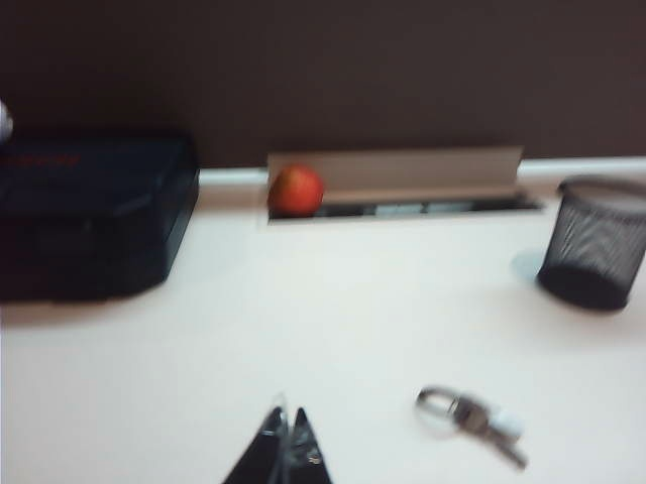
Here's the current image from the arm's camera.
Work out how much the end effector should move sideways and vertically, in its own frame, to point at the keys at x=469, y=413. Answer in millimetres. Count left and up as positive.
(-102, -176)
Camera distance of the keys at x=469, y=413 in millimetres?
315
